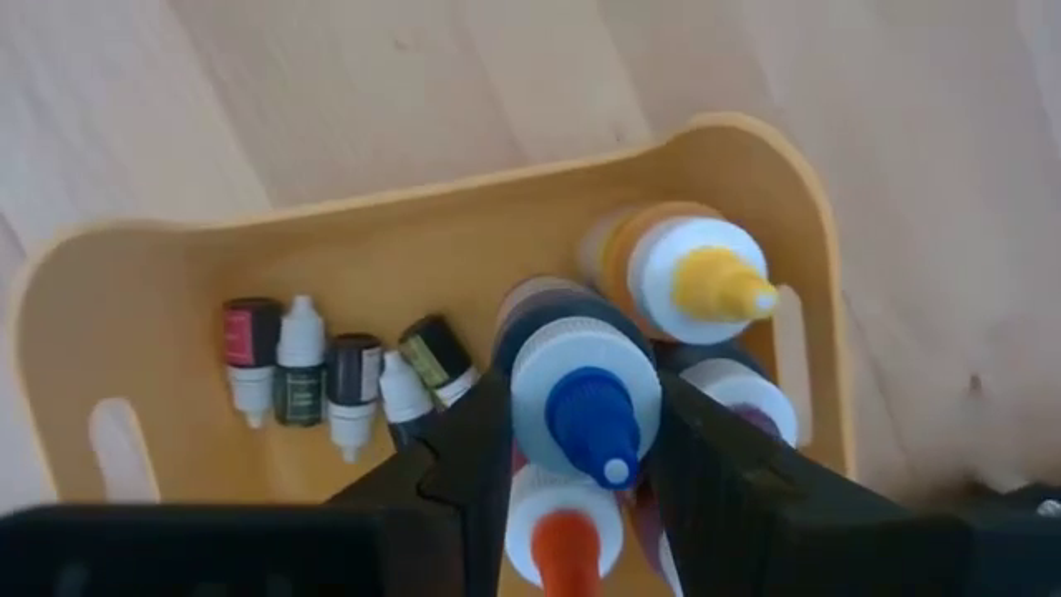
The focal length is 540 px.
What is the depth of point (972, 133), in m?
0.195
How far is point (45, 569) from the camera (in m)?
0.037
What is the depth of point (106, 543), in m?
0.036
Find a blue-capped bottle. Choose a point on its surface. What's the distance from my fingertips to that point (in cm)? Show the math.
Where the fingertips would meet: at (581, 390), depth: about 10.9 cm
Blue-capped bottle: at (571, 398), depth: about 8.4 cm
Forward = object depth - fingertip depth = 8.4 - 10.9 = -2.5 cm
Right of the fingertips: about -0.4 cm
Down from the fingertips: about -0.3 cm
Distance = sqrt(forward^2 + right^2 + down^2) = sqrt((-2.5)^2 + (-0.4)^2 + (-0.3)^2) = 2.5 cm
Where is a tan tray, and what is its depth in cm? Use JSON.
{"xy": [150, 299], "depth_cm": 15.9}
